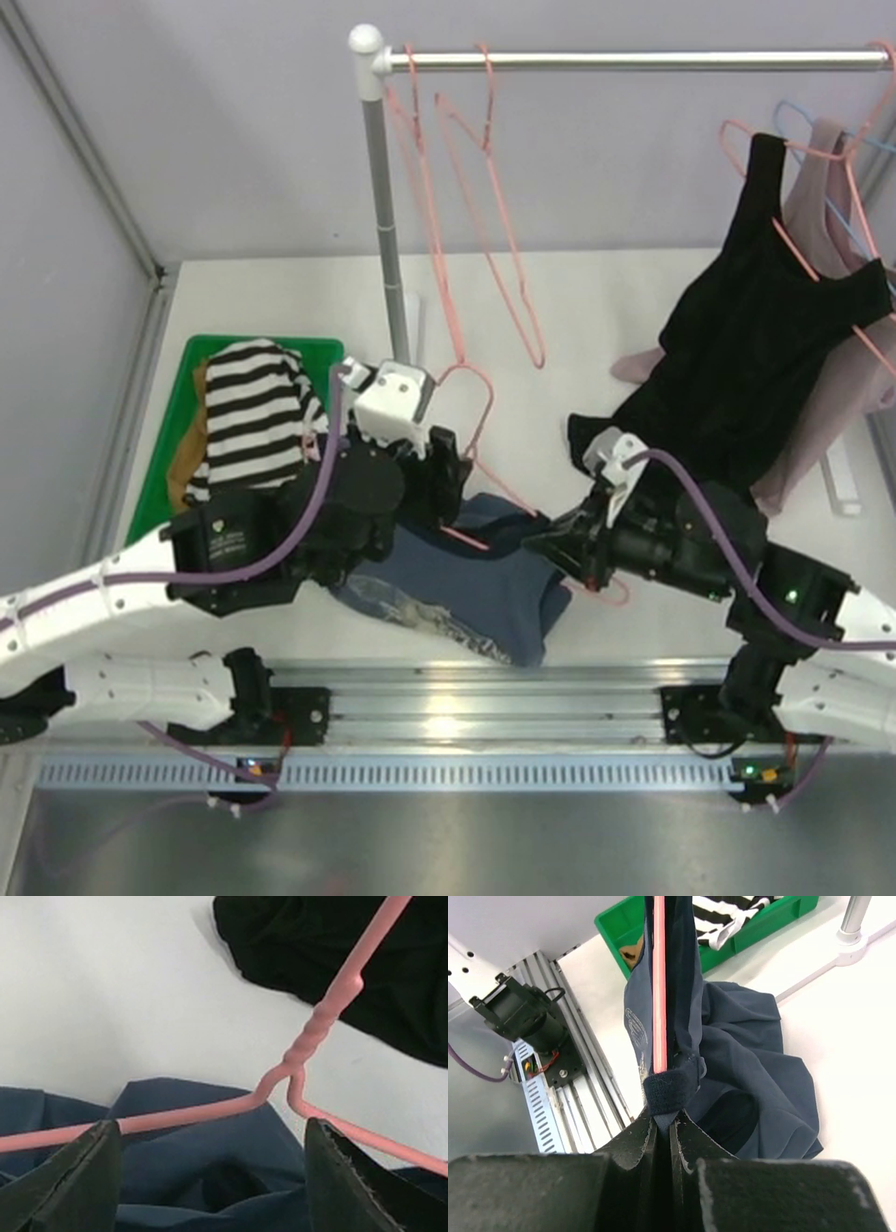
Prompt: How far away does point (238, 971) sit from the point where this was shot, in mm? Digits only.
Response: 525

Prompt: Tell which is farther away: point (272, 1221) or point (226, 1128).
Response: point (226, 1128)

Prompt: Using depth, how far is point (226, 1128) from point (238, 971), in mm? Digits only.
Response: 171

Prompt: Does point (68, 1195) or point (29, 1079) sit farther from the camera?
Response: point (29, 1079)

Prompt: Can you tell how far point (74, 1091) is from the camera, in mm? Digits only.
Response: 463

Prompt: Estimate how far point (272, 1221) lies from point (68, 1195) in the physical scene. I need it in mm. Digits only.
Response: 169

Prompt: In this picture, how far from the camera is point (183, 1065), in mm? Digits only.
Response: 486

